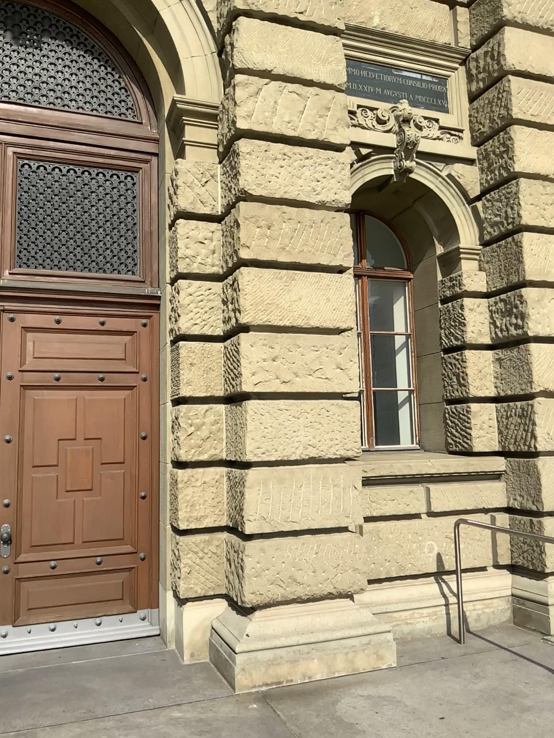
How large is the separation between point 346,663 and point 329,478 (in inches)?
50.6

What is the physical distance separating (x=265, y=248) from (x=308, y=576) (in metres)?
2.49

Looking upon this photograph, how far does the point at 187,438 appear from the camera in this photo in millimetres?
4871

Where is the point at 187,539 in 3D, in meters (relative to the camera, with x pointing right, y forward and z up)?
(-0.67, 4.70, -1.36)

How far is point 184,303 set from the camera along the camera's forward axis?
4.96m

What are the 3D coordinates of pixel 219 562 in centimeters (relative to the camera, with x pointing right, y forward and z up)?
(-43, 470, -154)

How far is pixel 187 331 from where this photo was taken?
4.91 metres

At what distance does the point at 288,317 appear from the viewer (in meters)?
4.70

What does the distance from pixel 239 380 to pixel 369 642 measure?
2.12 meters

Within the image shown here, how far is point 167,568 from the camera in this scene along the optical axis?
4.76 meters

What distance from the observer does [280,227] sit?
480 cm

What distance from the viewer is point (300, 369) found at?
4.66m

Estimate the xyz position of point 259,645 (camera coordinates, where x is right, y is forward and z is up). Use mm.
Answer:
(-108, 4121, -1911)

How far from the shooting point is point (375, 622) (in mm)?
4535

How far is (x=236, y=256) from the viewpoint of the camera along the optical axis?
470 centimetres

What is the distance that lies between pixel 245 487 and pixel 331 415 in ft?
2.78
